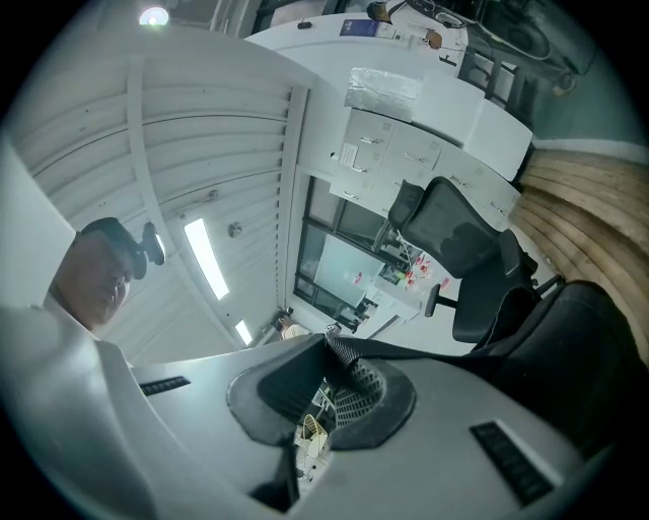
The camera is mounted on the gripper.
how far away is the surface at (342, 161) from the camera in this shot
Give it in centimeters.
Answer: From the lens, the surface at (342, 161) is about 144.3 centimeters away.
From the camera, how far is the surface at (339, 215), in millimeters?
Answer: The surface at (339, 215) lies at roughly 2598 millimeters from the camera.
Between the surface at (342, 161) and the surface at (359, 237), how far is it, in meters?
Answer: Straight-line distance, the surface at (359, 237) to the surface at (342, 161): 1.480 meters.
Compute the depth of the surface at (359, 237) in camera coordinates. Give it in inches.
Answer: From the lens, the surface at (359, 237) is about 106.9 inches away.
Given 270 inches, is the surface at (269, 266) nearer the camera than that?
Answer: yes
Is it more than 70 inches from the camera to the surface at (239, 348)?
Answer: yes
